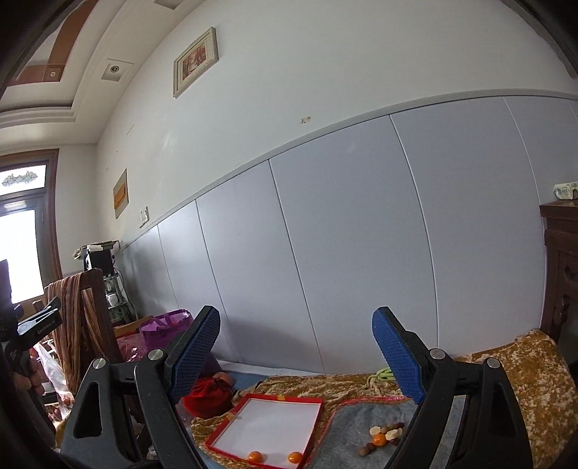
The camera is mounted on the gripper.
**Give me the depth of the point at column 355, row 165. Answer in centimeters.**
~52.3 centimeters

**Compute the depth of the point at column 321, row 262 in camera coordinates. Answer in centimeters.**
~61.8 centimeters

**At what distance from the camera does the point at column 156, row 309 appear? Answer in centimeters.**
~122.0 centimeters

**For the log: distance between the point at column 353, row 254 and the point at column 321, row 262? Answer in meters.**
~0.096 meters

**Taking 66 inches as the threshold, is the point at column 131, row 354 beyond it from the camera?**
no

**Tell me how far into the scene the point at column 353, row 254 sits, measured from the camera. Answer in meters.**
~0.570 meters

